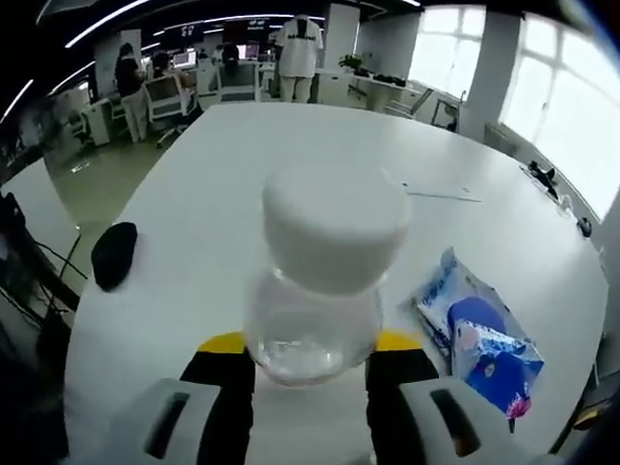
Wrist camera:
Operator: The surface at (183, 188) and the white table at (231, 162): which one is nearer to the camera?
Robot: the surface at (183, 188)
Operator: distance camera the surface at (225, 68)
Robot: 167.0 cm
Operator: The surface at (439, 78) is how far from the camera?
Robot: 255.3 cm
